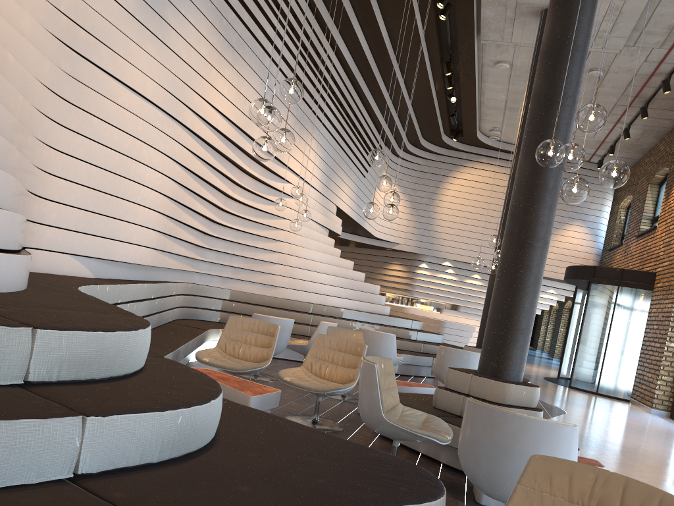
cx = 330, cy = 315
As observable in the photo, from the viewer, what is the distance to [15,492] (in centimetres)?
140

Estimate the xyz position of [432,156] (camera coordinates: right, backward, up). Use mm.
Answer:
(2928, -16684, 4578)

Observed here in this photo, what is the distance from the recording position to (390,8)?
9.26 metres

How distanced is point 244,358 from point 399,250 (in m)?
12.0

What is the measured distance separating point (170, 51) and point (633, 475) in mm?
5753

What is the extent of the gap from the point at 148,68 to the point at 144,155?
0.73 metres

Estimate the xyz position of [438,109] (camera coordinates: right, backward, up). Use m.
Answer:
(2.57, -13.82, 4.90)

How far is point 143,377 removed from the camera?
211 cm

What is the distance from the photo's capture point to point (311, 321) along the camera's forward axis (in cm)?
950

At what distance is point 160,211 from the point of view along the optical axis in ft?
18.9

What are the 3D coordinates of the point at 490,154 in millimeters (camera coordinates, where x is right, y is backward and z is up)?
(4547, -16516, 4587)

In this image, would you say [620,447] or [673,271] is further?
[673,271]

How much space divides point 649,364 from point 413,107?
25.0 feet

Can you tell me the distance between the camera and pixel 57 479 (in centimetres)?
152

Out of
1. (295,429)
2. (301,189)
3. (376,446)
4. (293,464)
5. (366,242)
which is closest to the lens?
(293,464)

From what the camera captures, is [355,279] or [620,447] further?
[355,279]

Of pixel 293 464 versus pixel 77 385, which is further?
pixel 293 464

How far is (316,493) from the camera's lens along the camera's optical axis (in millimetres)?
1768

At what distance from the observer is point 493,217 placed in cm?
1684

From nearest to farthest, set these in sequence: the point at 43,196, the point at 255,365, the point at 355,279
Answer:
the point at 43,196 < the point at 255,365 < the point at 355,279

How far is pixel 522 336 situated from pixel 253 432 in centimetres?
309

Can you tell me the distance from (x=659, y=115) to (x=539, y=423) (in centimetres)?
1245

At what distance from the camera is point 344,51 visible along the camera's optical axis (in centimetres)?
1007
